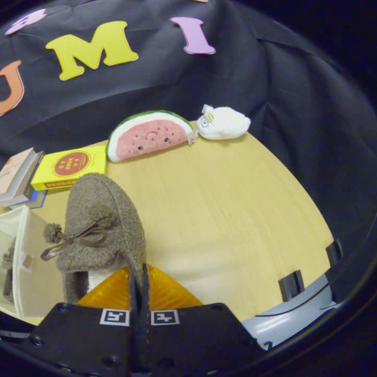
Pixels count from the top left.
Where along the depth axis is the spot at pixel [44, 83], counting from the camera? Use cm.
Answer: 38.0 cm.
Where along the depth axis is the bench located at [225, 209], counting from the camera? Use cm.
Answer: 41.9 cm.
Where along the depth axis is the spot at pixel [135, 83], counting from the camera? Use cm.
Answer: 59.4 cm.
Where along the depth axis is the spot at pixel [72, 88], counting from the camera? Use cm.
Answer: 47.6 cm.
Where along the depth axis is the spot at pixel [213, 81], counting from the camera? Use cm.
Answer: 70.1 cm.
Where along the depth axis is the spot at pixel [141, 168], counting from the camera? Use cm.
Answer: 53.4 cm.
